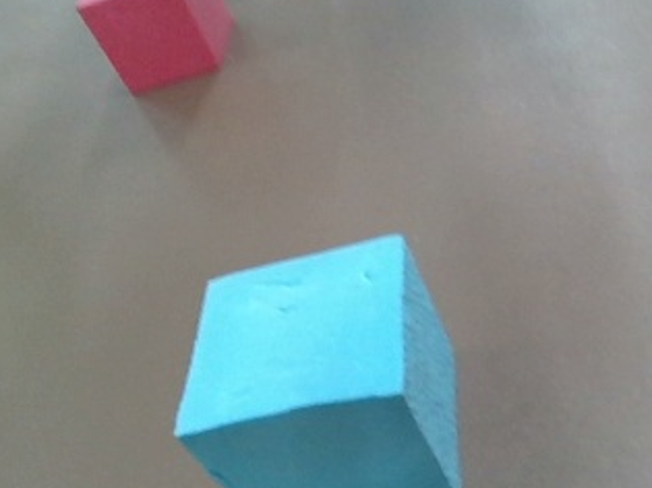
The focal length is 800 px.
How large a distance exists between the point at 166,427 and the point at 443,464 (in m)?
0.12

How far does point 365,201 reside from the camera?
1.147ft

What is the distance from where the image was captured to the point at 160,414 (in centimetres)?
30.7

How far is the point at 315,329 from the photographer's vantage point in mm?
222

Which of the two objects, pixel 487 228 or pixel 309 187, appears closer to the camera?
pixel 487 228

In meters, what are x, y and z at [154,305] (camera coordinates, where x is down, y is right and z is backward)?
(0.026, -0.072, -0.354)

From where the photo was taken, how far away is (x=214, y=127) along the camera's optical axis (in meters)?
0.44

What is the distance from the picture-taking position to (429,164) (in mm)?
351

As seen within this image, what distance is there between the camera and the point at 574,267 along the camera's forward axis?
10.98 inches

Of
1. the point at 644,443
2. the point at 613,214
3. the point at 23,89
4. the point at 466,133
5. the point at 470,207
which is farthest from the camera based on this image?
the point at 23,89

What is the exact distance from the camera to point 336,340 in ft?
0.71

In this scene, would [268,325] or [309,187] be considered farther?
[309,187]

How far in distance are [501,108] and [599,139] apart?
0.05 m

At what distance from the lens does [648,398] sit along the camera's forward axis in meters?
0.23

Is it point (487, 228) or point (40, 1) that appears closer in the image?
point (487, 228)

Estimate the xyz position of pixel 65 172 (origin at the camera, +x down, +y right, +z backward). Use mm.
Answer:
(-39, -142, -464)

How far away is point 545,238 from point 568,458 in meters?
0.09

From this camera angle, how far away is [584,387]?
24.3 cm

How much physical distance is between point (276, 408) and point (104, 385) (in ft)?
0.47

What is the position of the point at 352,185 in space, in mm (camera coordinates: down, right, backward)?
(-26, 13, -361)

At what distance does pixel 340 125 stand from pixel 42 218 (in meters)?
0.17

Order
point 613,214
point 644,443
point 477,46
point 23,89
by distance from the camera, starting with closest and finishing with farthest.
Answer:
point 644,443, point 613,214, point 477,46, point 23,89

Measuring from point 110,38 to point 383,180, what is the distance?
204 mm
